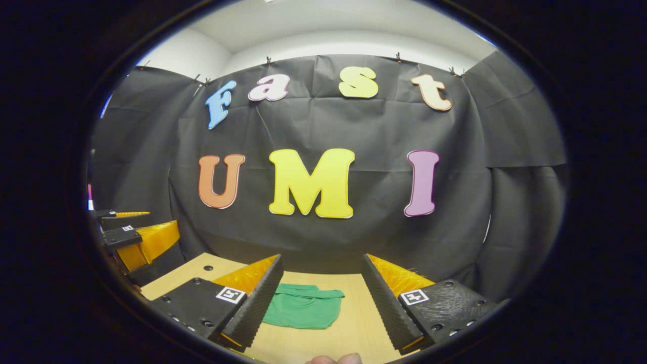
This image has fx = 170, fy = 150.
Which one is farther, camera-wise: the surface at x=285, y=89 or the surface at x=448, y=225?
surface at x=285, y=89
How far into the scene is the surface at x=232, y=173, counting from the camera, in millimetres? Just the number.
671
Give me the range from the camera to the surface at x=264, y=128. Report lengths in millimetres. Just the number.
682
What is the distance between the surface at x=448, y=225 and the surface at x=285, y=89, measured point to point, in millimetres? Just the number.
1145
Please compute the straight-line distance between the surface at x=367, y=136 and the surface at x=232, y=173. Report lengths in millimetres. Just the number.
640
